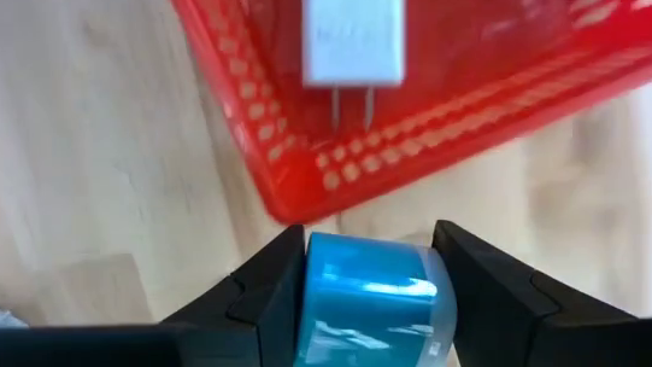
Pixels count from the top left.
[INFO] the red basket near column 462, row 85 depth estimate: 16.7 cm.
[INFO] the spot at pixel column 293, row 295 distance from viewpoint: 8.3 cm.
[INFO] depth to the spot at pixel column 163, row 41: 15.9 cm.
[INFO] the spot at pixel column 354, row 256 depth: 8.8 cm.
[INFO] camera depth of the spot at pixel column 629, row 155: 18.0 cm.
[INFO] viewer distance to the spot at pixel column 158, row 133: 16.5 cm.
